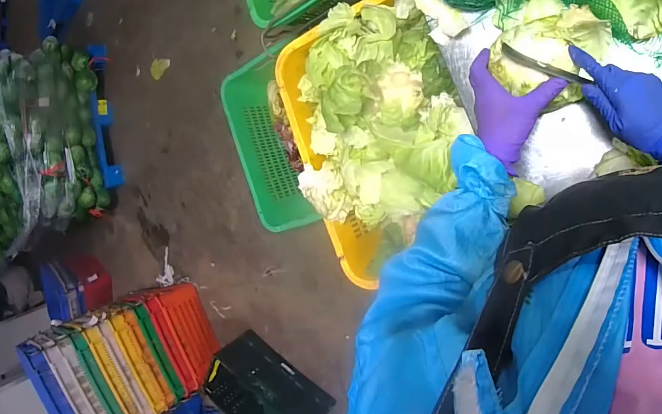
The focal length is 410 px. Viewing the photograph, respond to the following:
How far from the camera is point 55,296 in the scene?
7.626 ft

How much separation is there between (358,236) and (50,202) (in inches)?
70.44

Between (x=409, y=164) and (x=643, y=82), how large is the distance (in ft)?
1.219

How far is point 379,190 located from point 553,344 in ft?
1.774

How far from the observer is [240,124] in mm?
1297

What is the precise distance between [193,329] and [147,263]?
518mm

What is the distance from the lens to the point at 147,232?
2111 millimetres

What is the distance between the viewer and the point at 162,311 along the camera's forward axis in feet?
5.989

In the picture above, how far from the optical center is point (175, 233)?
6.550 ft

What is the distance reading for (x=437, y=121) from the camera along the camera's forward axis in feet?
2.060

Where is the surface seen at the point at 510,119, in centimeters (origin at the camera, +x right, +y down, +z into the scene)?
(18.5, -9.0, 38.5)

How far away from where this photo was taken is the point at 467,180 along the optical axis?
38.3cm

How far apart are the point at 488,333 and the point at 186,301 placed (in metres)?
1.975

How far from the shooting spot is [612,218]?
0.695 ft

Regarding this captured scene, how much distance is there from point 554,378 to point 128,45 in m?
2.274

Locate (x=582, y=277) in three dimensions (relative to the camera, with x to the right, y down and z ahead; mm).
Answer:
(143, 44, 200)

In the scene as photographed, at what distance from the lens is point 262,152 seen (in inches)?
52.85

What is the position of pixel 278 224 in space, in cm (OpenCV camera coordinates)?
(-17.1, 5.6, 130.1)
